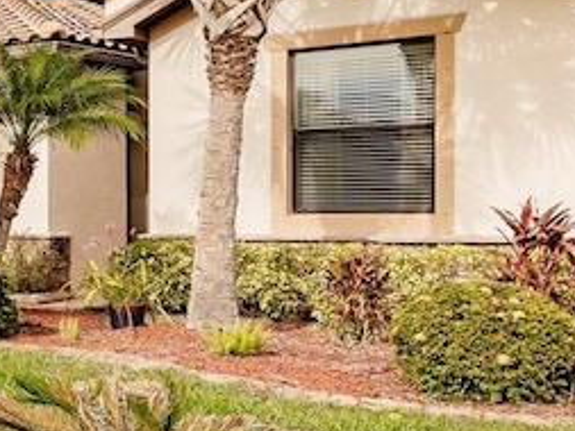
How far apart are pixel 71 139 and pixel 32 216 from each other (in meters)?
2.88

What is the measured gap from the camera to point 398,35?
11.7 meters

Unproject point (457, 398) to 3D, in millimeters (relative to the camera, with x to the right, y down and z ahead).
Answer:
(1337, 1437, 7401)

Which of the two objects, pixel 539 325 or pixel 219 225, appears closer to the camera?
pixel 539 325

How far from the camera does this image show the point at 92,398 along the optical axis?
4.67 metres

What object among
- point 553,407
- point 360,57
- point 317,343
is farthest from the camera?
point 360,57

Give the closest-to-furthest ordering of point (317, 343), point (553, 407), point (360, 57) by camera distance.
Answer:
point (553, 407), point (317, 343), point (360, 57)

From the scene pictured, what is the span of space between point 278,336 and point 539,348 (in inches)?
146

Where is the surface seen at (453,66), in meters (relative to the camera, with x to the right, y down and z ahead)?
(2.01, -1.81, 11.34)

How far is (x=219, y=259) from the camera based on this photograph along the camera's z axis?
1027 centimetres

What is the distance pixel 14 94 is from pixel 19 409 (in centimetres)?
744

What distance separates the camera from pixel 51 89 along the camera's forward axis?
11.3 m

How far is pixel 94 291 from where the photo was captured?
1163cm

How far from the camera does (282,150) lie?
12.3m

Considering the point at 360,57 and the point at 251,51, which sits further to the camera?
the point at 360,57

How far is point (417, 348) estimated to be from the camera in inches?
303

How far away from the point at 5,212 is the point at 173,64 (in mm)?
3237

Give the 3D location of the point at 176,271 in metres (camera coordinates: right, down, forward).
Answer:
(-1.41, 0.70, 11.77)

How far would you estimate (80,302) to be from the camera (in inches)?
529

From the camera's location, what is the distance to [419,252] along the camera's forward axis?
1063 centimetres

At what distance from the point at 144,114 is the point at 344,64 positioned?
460 centimetres

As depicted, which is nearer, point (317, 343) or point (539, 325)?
point (539, 325)

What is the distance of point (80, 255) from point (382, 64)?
5.79 meters
